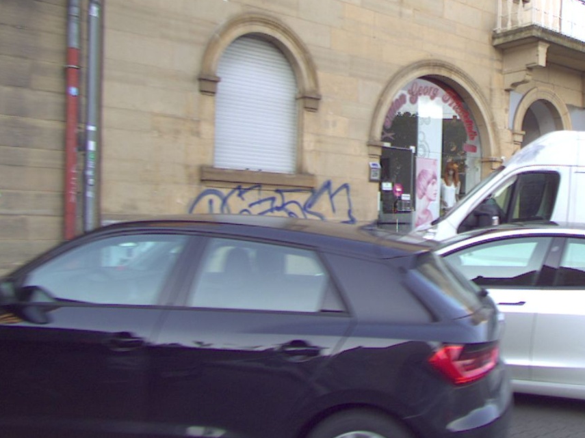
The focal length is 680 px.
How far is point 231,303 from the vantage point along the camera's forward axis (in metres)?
3.45

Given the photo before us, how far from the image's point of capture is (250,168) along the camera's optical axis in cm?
951

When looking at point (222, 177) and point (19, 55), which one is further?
point (222, 177)

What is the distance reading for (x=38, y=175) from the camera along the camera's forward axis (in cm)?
809

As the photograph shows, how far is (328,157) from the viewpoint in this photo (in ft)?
33.5

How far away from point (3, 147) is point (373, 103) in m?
5.30

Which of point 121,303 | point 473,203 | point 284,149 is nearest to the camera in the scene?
point 121,303

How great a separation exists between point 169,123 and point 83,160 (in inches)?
45.3

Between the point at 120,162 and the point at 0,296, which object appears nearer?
the point at 0,296

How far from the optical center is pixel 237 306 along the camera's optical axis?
3.29m

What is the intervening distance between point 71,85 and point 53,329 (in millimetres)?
5199

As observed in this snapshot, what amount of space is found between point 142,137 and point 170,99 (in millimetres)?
585

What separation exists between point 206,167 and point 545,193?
14.2 ft

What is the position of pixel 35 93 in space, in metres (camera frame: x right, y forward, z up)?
(-2.82, 8.05, 1.34)

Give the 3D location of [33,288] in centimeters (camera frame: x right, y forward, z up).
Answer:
(-133, 372, -35)

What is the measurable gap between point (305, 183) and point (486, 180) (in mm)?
3247

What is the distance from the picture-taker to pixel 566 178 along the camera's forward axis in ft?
23.1

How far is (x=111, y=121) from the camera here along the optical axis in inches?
335

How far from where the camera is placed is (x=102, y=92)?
846cm

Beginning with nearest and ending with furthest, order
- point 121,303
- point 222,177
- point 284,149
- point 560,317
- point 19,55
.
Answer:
point 121,303, point 560,317, point 19,55, point 222,177, point 284,149

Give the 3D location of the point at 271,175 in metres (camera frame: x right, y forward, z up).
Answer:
(-0.27, 9.58, 0.58)

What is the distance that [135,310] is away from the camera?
3.43 meters

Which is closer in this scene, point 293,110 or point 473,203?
point 473,203
